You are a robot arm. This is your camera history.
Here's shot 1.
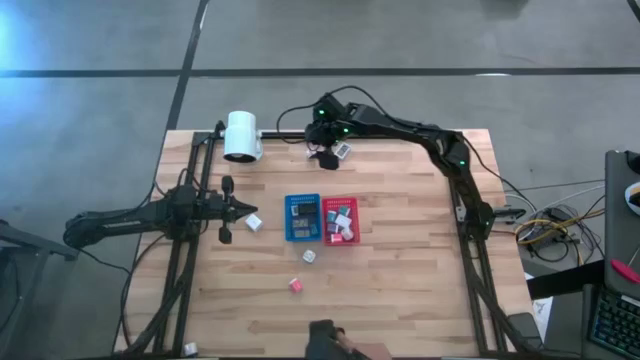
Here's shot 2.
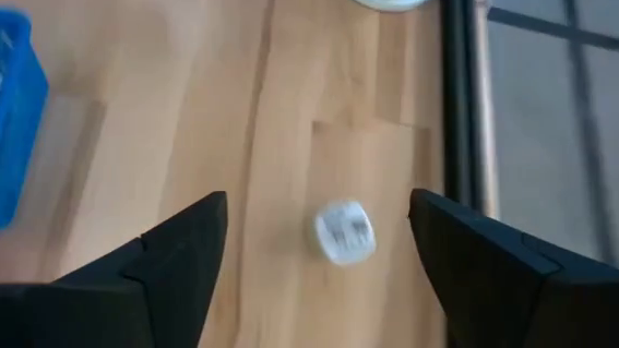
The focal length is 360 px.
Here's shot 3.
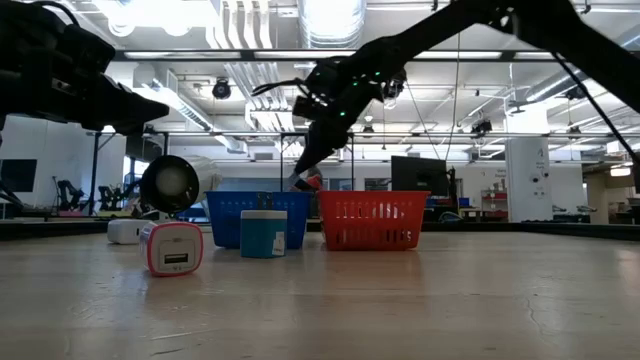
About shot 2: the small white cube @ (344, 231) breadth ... 3.2 centimeters
